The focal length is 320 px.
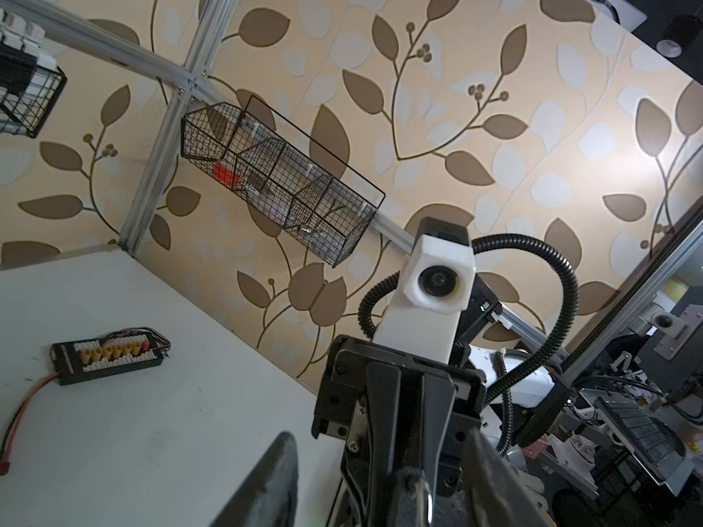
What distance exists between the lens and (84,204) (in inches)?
29.05

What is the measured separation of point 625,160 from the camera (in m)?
0.57

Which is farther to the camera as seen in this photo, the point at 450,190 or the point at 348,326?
the point at 348,326

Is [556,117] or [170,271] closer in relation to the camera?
[556,117]

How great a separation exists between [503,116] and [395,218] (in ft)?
0.95

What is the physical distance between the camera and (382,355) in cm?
19.5

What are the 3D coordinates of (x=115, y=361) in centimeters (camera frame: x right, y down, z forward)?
(-39.0, 15.3, 58.0)

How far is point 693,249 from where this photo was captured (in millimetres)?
539

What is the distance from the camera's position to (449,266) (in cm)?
16.7

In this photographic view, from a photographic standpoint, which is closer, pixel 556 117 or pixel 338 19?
pixel 556 117

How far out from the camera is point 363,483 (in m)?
0.17

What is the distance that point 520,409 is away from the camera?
458 millimetres

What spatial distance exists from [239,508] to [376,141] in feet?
2.28

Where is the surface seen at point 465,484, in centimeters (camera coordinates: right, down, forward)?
(3.3, 5.9, 8.8)

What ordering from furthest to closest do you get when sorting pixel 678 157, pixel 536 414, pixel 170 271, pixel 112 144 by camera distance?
pixel 170 271
pixel 112 144
pixel 678 157
pixel 536 414

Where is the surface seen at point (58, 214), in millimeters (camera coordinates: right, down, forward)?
(-576, -90, 703)

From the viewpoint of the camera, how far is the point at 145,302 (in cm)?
73.9

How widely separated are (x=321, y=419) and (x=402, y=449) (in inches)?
2.95

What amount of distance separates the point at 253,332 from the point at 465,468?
2.765 ft

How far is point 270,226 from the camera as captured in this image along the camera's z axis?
803mm

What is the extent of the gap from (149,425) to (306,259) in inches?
16.24

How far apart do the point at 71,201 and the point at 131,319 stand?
0.26m

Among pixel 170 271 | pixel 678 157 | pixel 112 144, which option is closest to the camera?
pixel 678 157
